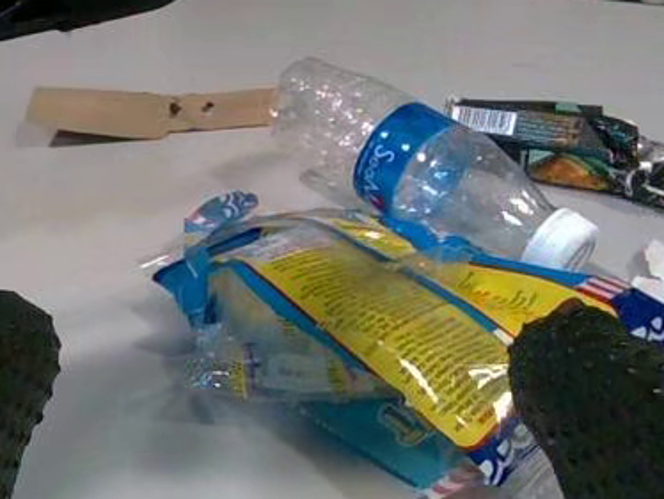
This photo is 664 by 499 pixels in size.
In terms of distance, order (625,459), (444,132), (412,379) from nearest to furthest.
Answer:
(625,459)
(412,379)
(444,132)

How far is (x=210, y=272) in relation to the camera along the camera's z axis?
23.3 cm

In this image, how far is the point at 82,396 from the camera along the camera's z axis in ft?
0.72

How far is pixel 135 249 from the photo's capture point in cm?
29.8

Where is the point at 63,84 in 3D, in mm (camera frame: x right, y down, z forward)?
(-187, -115, 483)

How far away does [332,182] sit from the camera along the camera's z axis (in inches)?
13.13

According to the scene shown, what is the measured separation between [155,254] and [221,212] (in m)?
0.03

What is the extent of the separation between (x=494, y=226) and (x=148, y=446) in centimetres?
14.8

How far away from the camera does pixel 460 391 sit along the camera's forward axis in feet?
0.58

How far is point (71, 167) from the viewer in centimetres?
37.1

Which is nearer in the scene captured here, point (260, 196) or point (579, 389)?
point (579, 389)

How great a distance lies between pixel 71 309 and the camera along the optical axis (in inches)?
10.21

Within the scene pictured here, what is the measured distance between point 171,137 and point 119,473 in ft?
0.82

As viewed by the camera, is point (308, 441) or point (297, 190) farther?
point (297, 190)

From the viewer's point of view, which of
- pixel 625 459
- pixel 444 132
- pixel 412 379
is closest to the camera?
pixel 625 459

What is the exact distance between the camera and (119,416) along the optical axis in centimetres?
21.3

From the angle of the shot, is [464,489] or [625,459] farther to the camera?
[464,489]

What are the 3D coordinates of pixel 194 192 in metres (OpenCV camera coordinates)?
(-0.067, -0.027, 0.346)

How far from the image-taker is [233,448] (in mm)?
204

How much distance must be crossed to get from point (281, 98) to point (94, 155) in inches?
4.82

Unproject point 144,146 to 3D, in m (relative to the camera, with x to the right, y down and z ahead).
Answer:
(-0.106, -0.058, 0.397)

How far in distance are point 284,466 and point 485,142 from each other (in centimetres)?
15.8

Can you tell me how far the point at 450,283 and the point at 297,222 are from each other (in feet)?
0.18
